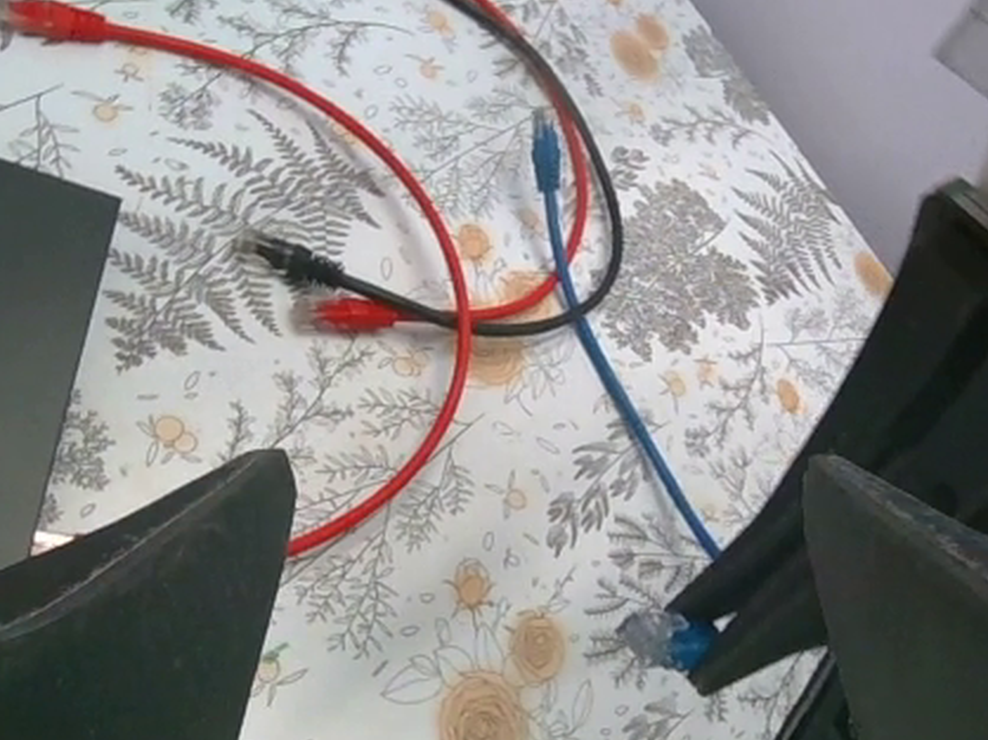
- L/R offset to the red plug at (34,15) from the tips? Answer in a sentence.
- The lateral shift required before the jaws line up with the red plug at (34,15) is 8.2 inches left.
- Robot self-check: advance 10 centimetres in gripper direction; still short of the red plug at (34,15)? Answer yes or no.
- yes
